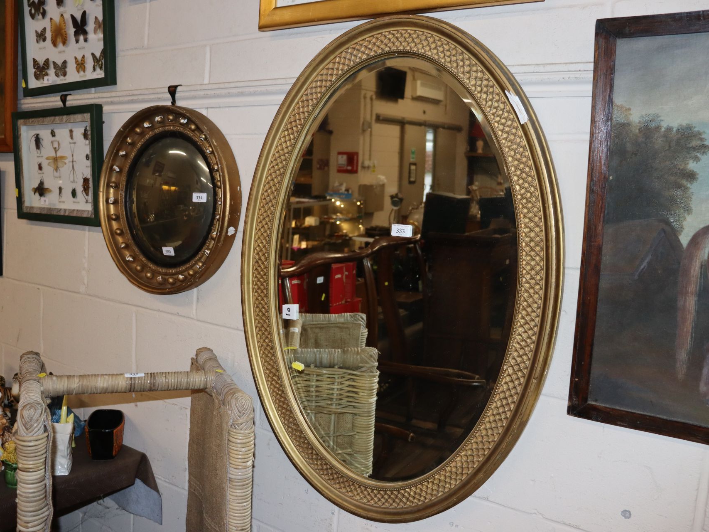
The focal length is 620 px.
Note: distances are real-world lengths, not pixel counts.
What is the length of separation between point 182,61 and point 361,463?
1065 mm

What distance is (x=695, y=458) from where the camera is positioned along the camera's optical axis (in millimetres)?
978

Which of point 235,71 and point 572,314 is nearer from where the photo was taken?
point 572,314

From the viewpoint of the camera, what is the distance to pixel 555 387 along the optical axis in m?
1.09

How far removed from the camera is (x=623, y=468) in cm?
103

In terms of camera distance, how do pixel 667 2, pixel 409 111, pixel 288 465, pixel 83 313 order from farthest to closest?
pixel 83 313, pixel 288 465, pixel 409 111, pixel 667 2

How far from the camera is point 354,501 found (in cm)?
126

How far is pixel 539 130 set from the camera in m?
1.04

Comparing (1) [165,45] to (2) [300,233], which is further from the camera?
(1) [165,45]

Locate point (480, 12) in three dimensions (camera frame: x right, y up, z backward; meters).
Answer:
(0.23, 0.46, -1.12)

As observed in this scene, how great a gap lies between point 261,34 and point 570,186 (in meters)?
0.78

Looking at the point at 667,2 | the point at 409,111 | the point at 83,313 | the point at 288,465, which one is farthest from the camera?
the point at 83,313

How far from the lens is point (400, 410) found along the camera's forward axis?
1.21m

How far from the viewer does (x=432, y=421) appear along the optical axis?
3.84 ft

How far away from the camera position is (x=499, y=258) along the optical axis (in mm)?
1082

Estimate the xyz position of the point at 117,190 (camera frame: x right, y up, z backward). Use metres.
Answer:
(-0.64, 0.20, -1.66)

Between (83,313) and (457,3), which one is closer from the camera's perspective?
(457,3)

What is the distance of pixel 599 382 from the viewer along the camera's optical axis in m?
1.03

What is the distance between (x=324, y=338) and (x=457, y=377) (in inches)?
12.6

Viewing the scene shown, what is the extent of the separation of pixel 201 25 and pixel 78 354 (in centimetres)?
106

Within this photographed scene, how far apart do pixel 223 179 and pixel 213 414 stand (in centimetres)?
53

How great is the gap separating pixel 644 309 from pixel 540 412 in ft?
0.85

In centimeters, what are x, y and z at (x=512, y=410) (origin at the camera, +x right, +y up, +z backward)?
(27, -25, -108)
